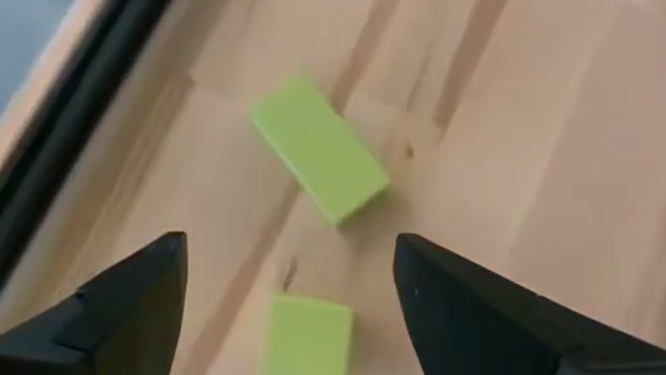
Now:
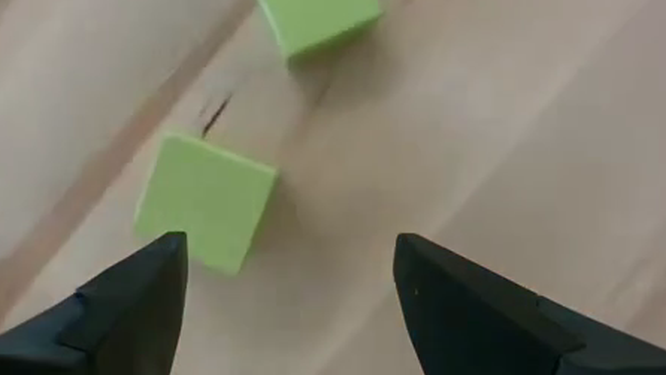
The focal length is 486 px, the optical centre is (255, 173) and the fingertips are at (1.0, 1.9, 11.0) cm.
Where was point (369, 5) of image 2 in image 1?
[380, 176]
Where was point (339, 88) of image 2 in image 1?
[374, 236]
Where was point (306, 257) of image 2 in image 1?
[388, 371]
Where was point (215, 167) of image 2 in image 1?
[310, 315]
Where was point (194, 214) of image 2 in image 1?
[302, 352]
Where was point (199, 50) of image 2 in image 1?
[268, 229]
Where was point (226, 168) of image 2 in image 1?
[315, 313]
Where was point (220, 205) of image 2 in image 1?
[319, 342]
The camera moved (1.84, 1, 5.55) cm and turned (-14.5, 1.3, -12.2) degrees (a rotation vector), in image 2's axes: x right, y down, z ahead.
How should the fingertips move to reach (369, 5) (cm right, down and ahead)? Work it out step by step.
Same point in image 1: (380, 176)
Lens distortion: small
With the camera's turn undone = (380, 176) rotated by (14.5, -1.3, 12.2) degrees = (381, 78)
Parallax in y = 78 − 5 = 73 px
Pixels from centre = 78 − 173 = -95 px
Depth = (focal length × move down − pixels from centre × move ahead) / parallax = (486 × 1 − (-95) × 5.55) / 73 = (486 − (-527.25)) / 73 = 1013.25 / 73 = 13.9 cm
Right of the camera = (x − centre x) × depth / focal length = (369 − 255) × 13.9 / 486 = 3.3 cm
Down from the camera = (y − centre y) × depth / focal length = (5 − 173) × 13.9 / 486 = -4.8 cm
From the fingertips = (right, down, depth) − fingertips = (3.3, -4.8, 13.9) − (1.0, 1.9, 11.0) = (2.3, -6.7, 2.9) cm
Would the fingertips close on that exact spot? no
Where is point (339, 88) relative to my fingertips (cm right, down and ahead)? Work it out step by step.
Same point in image 1: (374, 236)
Lens distortion: small
With the camera's turn undone = (374, 236) rotated by (14.5, -1.3, 12.2) degrees = (359, 136)
Parallax in y = 136 − 88 = 48 px
Pixels from centre = 136 − 173 = -37 px
Depth = (focal length × move down − pixels from centre × move ahead) / parallax = (486 × 1 − (-37) × 5.55) / 48 = (486 − (-205.35)) / 48 = 691.35 / 48 = 14.4 cm
Right of the camera = (x − centre x) × depth / focal length = (339 − 255) × 14.4 / 486 = 2.5 cm
Down from the camera = (y − centre y) × depth / focal length = (88 − 173) × 14.4 / 486 = -2.5 cm
From the fingertips = (right, down, depth) − fingertips = (2.5, -2.5, 14.4) − (1.0, 1.9, 11.0) = (1.5, -4.4, 3.4) cm
Would the fingertips close on that exact spot? no
